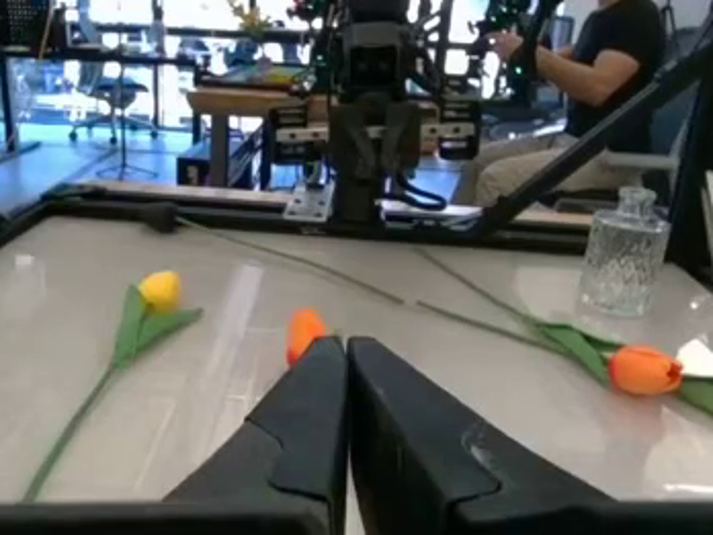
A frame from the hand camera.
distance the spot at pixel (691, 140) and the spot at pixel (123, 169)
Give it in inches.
around 150.5 inches
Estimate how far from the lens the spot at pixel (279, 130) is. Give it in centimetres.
around 56.6 centimetres
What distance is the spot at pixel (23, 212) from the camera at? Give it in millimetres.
around 709 millimetres
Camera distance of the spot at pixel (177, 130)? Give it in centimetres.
around 463.4 centimetres
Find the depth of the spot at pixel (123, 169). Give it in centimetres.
around 405.6 centimetres
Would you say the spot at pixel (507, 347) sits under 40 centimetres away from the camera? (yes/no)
no
